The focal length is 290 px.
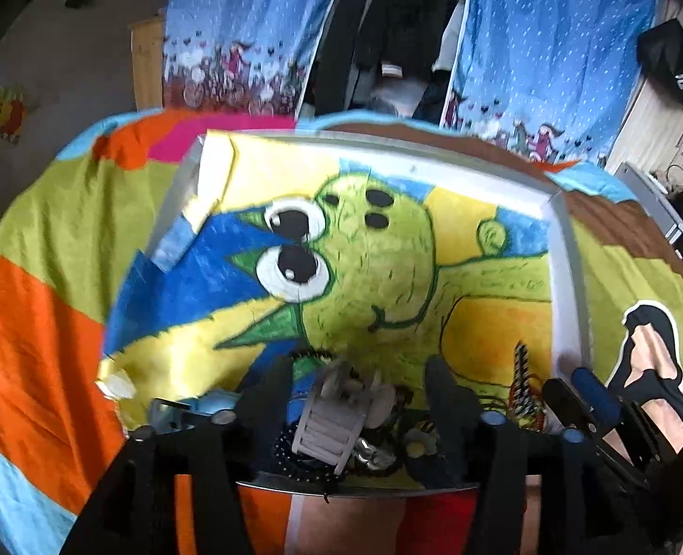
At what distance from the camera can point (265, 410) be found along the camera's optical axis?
7.9 centimetres

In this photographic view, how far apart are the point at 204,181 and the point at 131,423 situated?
197 millimetres

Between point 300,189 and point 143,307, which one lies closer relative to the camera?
point 143,307

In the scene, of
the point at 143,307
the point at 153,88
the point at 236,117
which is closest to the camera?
the point at 143,307

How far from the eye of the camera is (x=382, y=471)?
0.492 feet

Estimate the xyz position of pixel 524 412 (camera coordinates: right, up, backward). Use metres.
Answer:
(0.142, -0.105, -0.176)

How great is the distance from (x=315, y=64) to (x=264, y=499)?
39.87 inches

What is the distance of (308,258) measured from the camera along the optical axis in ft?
0.714

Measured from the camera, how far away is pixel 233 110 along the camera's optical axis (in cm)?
86.6

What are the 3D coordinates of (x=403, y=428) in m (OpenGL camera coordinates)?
(0.041, -0.100, -0.171)

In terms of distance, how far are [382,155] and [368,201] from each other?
45 millimetres

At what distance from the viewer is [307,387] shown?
0.183m

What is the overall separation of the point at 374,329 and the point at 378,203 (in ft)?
0.348

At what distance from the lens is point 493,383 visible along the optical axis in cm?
18.8

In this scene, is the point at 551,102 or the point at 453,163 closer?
the point at 453,163

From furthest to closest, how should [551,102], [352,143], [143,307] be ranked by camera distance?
[551,102], [352,143], [143,307]

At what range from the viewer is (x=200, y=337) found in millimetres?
191

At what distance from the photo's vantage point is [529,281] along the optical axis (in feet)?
0.723

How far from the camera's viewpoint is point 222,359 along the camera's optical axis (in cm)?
18.7

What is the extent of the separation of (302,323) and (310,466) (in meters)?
0.097

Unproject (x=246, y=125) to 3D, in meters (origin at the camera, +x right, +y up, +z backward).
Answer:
(-0.151, 0.238, -0.396)

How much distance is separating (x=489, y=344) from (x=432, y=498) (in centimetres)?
12.9

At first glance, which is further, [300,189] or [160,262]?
[300,189]
